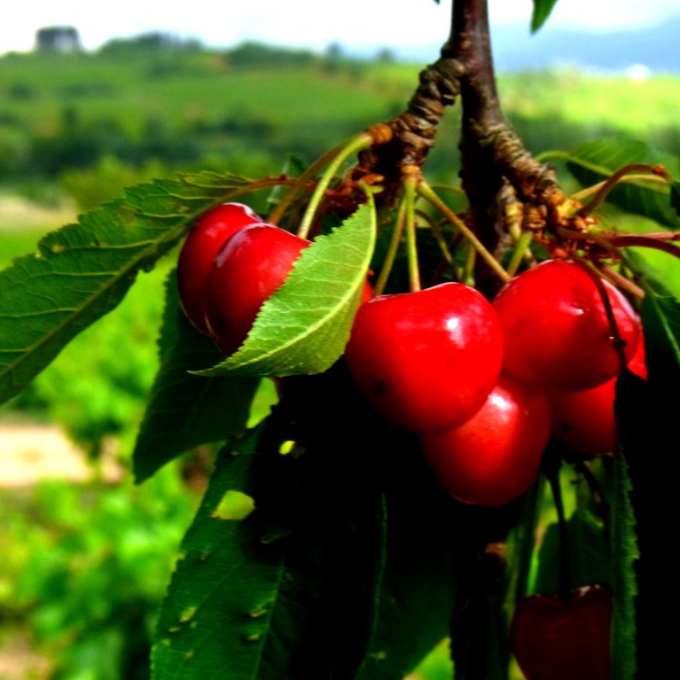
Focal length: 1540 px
- To grasp the ripe red cherry seen at (x=425, y=355), what opening width is needed?
- 2.3 centimeters
- What would a ruler say the cherry cluster seen at (x=447, y=351) is, lengthwise?
- 6.9 centimeters
- Guess how far the ripe red cherry seen at (x=425, y=355) is from the lens.
- 22.3 centimeters
- Quick check: how far is the cherry cluster seen at (x=447, y=351) from the ripe red cherry seen at (x=425, y=355)?
- 0.4 centimeters
